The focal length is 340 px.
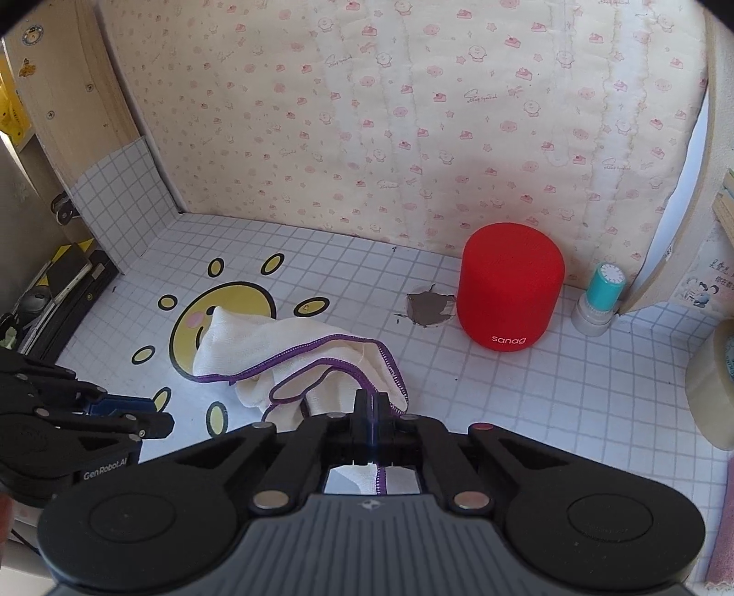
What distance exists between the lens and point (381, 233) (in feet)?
1.148

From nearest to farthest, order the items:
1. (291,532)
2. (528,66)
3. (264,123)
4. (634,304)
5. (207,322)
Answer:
(291,532) → (528,66) → (634,304) → (264,123) → (207,322)

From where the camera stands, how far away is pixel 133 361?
0.974 ft

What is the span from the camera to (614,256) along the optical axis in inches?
9.34

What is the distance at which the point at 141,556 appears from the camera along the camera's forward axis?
3.4 centimetres

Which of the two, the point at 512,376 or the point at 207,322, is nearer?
the point at 512,376

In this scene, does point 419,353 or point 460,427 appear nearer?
point 460,427

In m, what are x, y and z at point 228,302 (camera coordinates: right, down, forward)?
(-0.145, -0.017, 0.330)

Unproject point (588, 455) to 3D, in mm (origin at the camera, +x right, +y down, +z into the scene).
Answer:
(157, 98, 195)

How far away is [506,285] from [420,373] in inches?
3.72

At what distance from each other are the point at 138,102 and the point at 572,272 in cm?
53.6

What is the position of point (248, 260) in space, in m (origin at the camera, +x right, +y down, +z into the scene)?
(-0.137, -0.066, 0.365)

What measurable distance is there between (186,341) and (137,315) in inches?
4.01

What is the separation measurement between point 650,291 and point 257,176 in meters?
0.413

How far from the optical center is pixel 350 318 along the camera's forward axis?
29.9cm

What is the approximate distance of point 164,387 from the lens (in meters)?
0.274

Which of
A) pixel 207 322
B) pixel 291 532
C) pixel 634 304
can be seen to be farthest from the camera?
pixel 207 322

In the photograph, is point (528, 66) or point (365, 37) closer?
point (528, 66)

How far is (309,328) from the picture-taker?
9.60 inches

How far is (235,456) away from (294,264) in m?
0.299

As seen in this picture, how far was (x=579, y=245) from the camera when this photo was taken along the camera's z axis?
0.814ft

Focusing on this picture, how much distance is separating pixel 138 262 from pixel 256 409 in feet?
1.051

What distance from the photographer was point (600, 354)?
0.241m
